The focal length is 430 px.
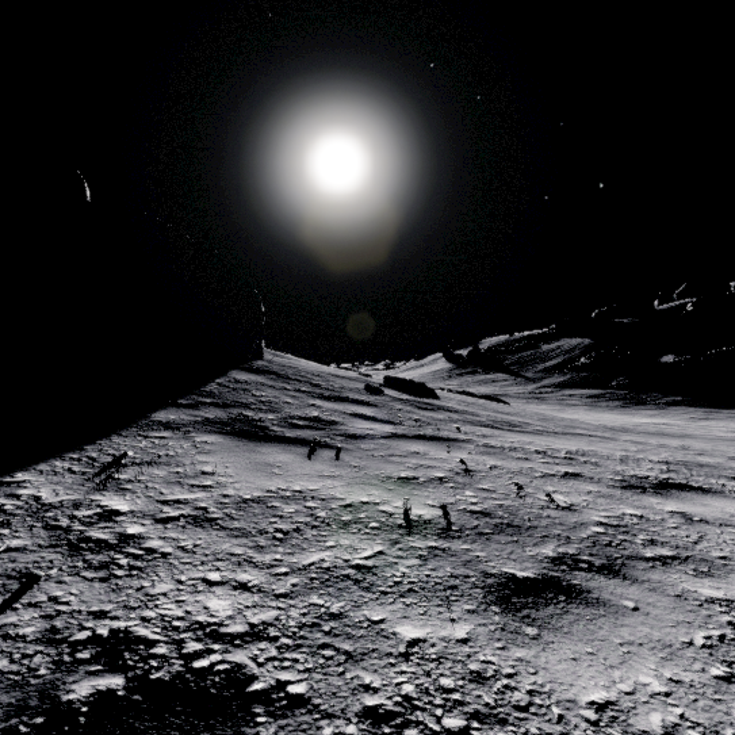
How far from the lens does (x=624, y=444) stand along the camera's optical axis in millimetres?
6497

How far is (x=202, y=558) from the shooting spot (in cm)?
170

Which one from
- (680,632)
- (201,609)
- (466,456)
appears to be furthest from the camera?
(466,456)

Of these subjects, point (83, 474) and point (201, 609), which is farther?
point (83, 474)

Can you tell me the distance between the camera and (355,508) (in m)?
2.40

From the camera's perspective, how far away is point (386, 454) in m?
3.79

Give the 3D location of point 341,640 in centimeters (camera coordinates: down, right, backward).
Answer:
(82, -8, -128)

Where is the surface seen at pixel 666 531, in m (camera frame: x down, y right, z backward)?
(0.94, 1.70, -2.46)

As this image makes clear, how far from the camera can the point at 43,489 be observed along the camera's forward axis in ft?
7.50

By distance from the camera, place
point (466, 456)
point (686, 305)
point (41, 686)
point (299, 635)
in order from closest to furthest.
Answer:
1. point (41, 686)
2. point (299, 635)
3. point (466, 456)
4. point (686, 305)

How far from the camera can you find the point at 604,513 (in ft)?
8.79

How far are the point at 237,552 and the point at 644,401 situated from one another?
34.0 metres

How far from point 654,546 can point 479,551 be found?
0.99 m

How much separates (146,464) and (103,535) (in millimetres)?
1105

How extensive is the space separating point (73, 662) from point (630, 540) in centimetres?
244

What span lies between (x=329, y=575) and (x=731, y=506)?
317 centimetres

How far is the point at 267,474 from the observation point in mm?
2894

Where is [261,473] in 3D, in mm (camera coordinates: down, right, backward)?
(724, -716, -2914)

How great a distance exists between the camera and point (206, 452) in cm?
332

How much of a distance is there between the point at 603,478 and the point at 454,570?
2.48 meters

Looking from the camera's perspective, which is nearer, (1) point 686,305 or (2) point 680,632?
(2) point 680,632

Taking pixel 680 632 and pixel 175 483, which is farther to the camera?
pixel 175 483

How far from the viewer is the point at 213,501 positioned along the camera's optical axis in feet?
7.62
